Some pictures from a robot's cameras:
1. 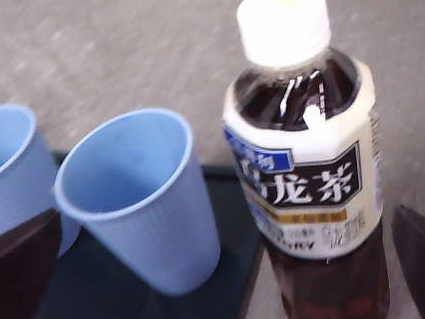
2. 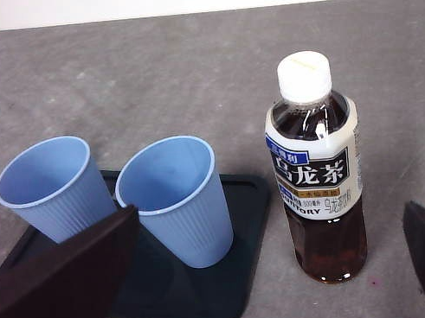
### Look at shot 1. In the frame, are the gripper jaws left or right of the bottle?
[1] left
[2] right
1

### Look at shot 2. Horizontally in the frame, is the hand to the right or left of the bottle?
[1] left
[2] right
1

